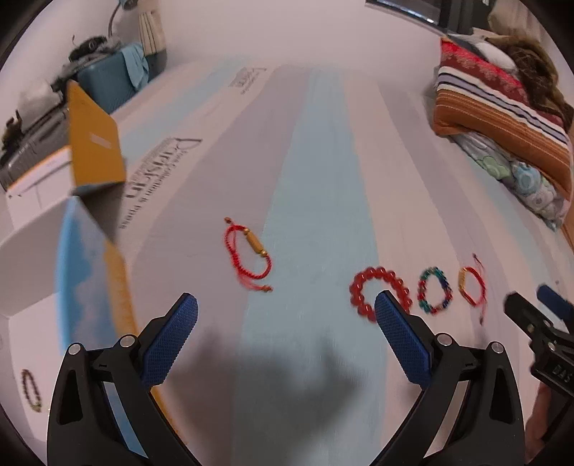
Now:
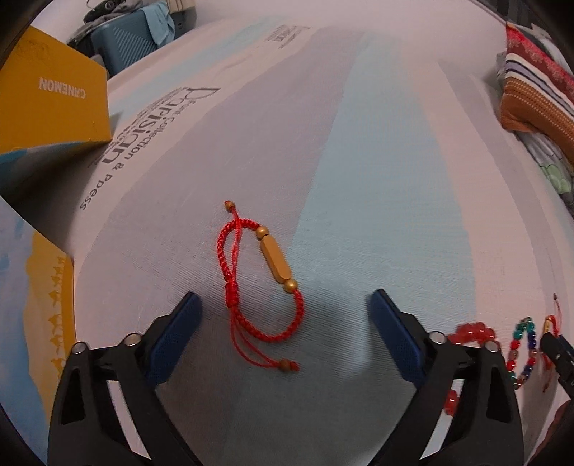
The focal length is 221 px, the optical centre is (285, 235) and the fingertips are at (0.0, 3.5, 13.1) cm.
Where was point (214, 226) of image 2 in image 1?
[220, 231]
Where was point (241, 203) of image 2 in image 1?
[233, 217]
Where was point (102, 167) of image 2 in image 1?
[127, 200]
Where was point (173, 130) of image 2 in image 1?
[177, 174]
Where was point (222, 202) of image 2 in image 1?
[222, 218]
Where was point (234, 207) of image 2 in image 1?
[230, 220]
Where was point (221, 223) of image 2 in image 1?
[224, 229]
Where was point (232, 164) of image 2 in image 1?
[223, 196]
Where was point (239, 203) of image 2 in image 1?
[231, 217]
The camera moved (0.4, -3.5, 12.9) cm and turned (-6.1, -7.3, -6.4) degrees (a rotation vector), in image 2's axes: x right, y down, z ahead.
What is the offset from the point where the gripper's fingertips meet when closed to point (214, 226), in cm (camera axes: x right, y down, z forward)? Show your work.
Same point in image 1: (220, 231)
Lens distortion: small
Corrected for the turn = (220, 231) rotated by (6.1, 7.3, 6.4) degrees = (251, 202)
Disparity in x = 251 − 214 = 37 px
Pixels from centre = 251 − 285 = -34 px
Depth = (focal length × move right − pixels from centre × move ahead) ÷ disparity = (221 × 0.4 − (-34) × 12.9) ÷ 37 = (88.4 − (-438.6)) ÷ 37 = 527 ÷ 37 = 14.2 cm
Right of the camera = (x − centre x) × depth ÷ focal length = (214 − 285) × 14.2 ÷ 221 = -4.6 cm
Down from the camera = (y − centre y) × depth ÷ focal length = (226 − 235) × 14.2 ÷ 221 = -0.6 cm
From the fingertips = (right, down, depth) − fingertips = (-4.6, -0.6, 14.2) − (0.0, 3.5, 13.1) = (-4.6, -4.1, 1.1) cm
Between the fingers? no
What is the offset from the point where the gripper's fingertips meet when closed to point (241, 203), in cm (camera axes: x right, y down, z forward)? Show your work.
Same point in image 1: (233, 217)
Lens distortion: small
Corrected for the turn = (233, 217) rotated by (6.1, 7.3, 6.4) degrees = (265, 190)
Disparity in x = 265 − 241 = 24 px
Pixels from centre = 265 − 285 = -20 px
Depth = (focal length × move right − pixels from centre × move ahead) ÷ disparity = (221 × 0.4 − (-20) × 12.9) ÷ 24 = (88.4 − (-258)) ÷ 24 = 346.4 ÷ 24 = 14.4 cm
Right of the camera = (x − centre x) × depth ÷ focal length = (241 − 285) × 14.4 ÷ 221 = -2.9 cm
Down from the camera = (y − centre y) × depth ÷ focal length = (203 − 235) × 14.4 ÷ 221 = -2.1 cm
From the fingertips = (right, down, depth) − fingertips = (-2.9, -2.1, 14.4) − (0.0, 3.5, 13.1) = (-2.9, -5.6, 1.3) cm
Between the fingers? no
